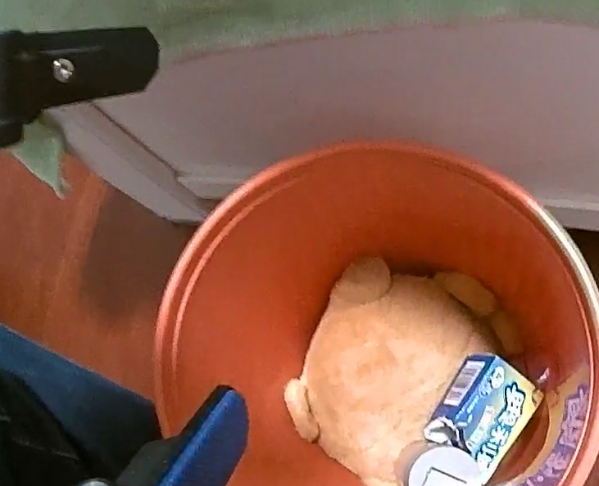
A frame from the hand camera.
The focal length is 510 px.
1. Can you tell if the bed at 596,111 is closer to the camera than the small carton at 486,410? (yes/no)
yes
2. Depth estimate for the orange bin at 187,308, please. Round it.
0.29m
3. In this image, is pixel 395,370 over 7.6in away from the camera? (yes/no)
yes
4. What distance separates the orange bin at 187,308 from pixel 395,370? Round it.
0.17m
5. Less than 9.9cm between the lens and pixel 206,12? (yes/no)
no
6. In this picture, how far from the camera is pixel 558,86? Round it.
0.24m
